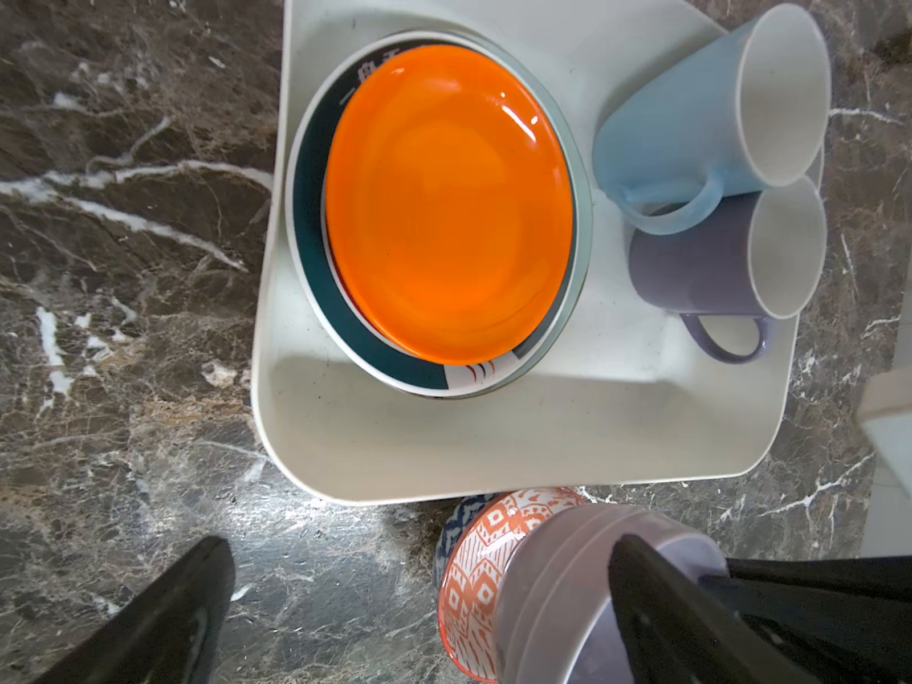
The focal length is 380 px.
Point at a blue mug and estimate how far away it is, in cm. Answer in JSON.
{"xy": [717, 131], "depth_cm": 19.9}
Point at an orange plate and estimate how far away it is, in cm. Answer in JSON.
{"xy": [448, 191], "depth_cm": 20.9}
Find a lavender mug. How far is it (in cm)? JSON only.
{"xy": [740, 264], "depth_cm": 23.5}
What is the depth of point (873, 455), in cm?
51.7
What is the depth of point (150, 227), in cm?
19.2
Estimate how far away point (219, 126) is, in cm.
19.9
